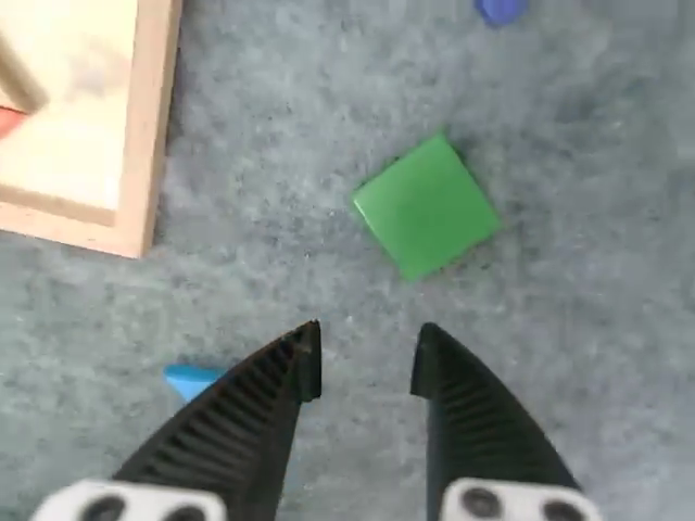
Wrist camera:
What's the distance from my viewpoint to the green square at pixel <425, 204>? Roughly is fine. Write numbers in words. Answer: fifteen centimetres
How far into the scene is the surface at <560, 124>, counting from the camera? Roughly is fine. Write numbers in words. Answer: sixteen centimetres
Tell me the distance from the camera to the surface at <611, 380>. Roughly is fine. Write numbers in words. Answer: nineteen centimetres
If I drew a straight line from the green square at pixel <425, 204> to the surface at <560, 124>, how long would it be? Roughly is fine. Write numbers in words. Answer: five centimetres
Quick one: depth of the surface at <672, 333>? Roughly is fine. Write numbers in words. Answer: eighteen centimetres
